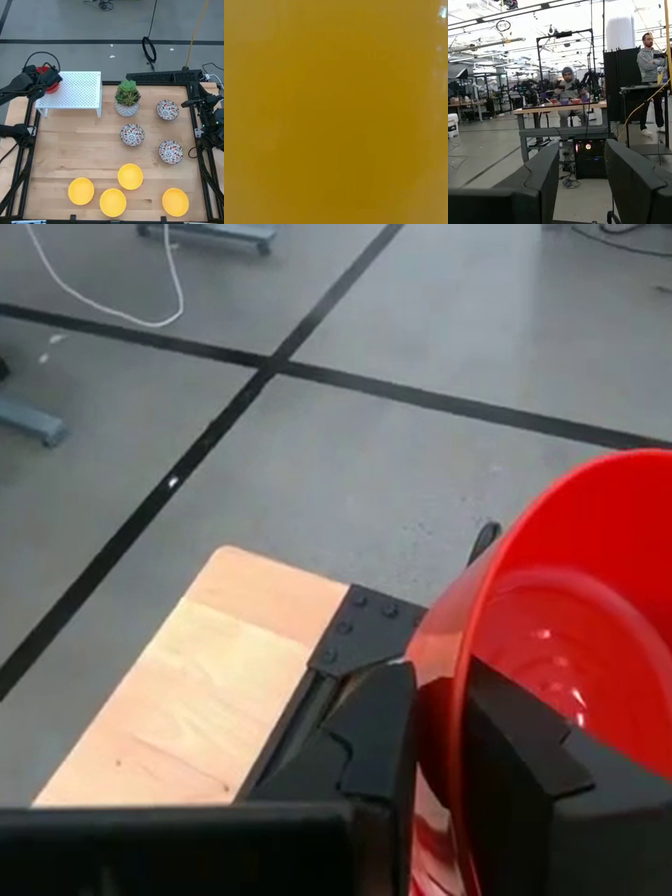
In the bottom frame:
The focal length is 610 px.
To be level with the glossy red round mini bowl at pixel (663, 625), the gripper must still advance 4.1 centimeters.
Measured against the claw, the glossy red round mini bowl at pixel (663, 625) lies right.
